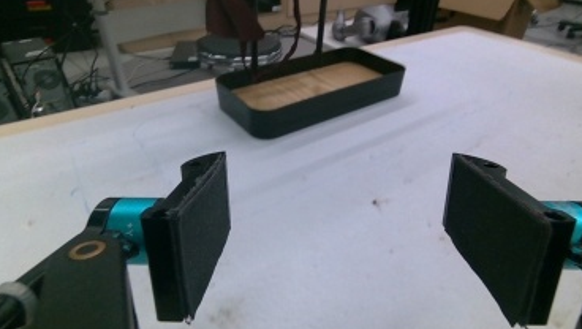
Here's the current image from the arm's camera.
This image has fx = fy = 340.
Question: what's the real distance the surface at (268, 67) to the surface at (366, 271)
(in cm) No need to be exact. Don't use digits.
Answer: twenty-seven centimetres

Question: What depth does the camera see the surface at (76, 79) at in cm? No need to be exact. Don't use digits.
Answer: one hundred ninety-six centimetres

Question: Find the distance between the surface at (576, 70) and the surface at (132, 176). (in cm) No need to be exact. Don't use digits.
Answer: fifty-nine centimetres

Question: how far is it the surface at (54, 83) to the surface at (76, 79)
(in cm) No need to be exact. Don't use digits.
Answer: sixty-six centimetres

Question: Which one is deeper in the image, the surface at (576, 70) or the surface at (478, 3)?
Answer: the surface at (478, 3)

